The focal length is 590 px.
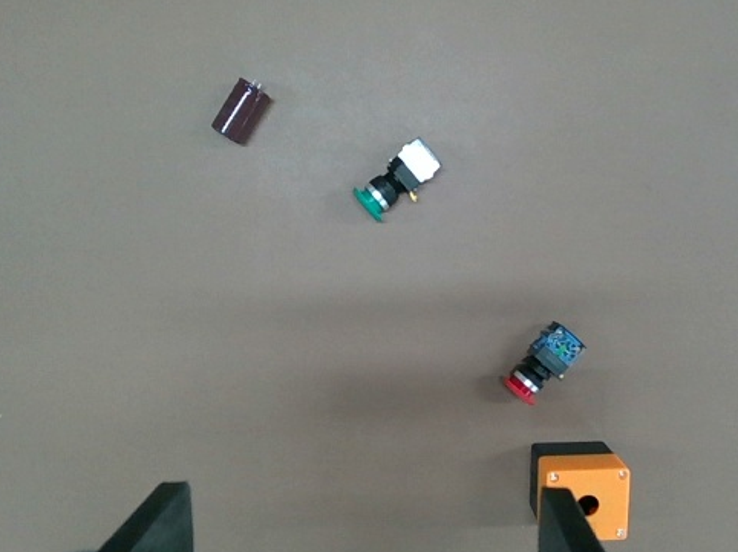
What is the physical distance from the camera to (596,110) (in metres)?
0.538

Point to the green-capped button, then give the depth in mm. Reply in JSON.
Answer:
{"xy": [395, 185], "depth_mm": 537}

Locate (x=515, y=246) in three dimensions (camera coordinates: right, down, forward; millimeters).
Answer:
(140, -28, 558)

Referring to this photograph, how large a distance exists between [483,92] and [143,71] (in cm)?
30.9

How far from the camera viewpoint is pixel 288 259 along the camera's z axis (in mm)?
569

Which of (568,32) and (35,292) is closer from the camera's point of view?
(568,32)

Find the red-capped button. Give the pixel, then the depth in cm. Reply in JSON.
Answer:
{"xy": [544, 367], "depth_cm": 55.3}

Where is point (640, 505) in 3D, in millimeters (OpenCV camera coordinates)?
(281, 238, 589)

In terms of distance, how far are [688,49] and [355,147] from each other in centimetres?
32.0

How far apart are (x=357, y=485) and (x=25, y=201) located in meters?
0.419

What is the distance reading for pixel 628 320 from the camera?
56.4 cm

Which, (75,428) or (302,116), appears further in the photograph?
(75,428)

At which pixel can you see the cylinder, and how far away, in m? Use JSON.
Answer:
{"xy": [244, 110], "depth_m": 0.526}

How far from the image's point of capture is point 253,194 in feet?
1.844

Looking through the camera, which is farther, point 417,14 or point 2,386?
point 2,386

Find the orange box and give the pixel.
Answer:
(582, 490)

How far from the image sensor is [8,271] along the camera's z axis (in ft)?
1.910

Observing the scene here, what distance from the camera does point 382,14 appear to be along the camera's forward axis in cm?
53.5

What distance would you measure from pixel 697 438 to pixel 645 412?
0.063 m

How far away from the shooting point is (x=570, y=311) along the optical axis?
1.853ft

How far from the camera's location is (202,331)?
1.911 feet
